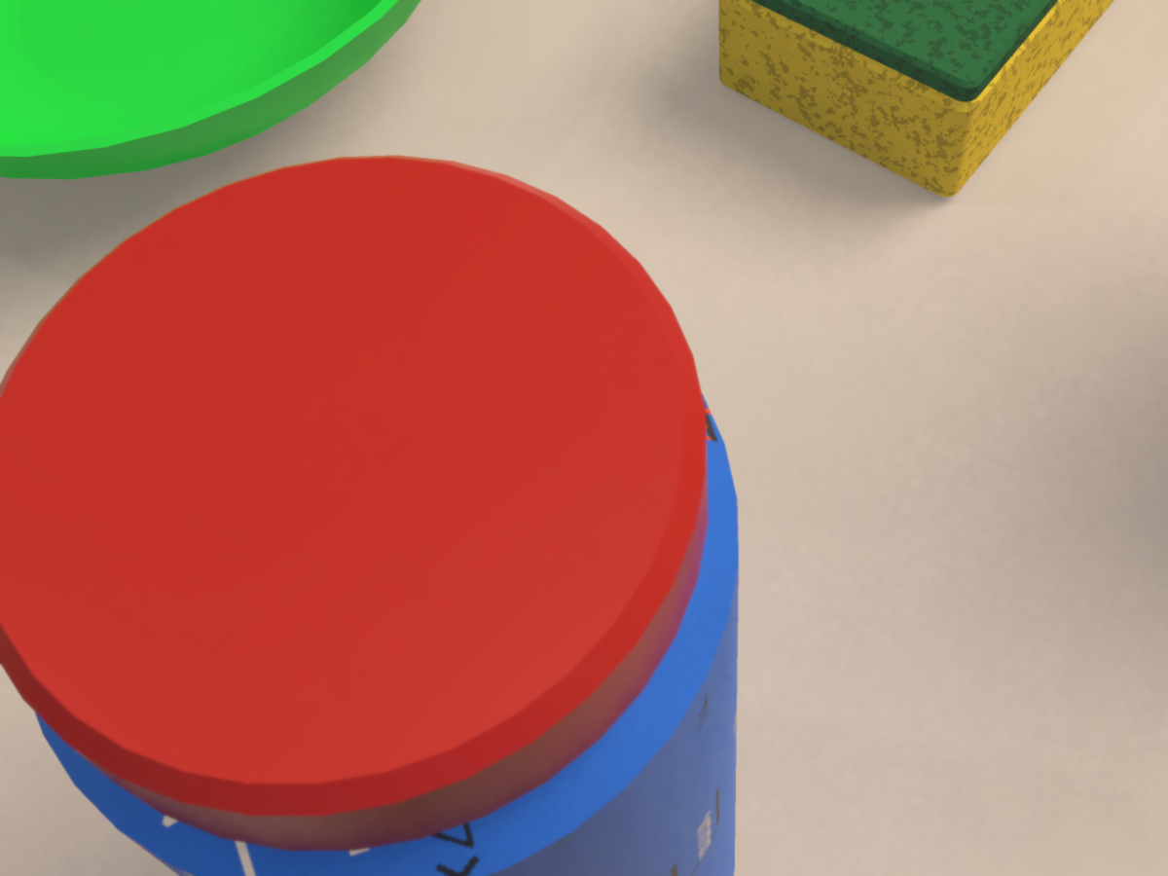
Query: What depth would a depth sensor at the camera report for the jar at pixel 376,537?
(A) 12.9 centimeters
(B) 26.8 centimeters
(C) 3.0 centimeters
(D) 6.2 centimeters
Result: (A) 12.9 centimeters
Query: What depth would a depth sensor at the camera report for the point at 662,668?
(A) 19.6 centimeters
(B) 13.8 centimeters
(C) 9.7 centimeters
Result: (B) 13.8 centimeters
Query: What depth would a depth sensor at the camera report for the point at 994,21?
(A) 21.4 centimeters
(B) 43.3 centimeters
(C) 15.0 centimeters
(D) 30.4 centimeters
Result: (D) 30.4 centimeters
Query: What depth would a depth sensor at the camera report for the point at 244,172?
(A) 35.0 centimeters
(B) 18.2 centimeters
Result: (A) 35.0 centimeters
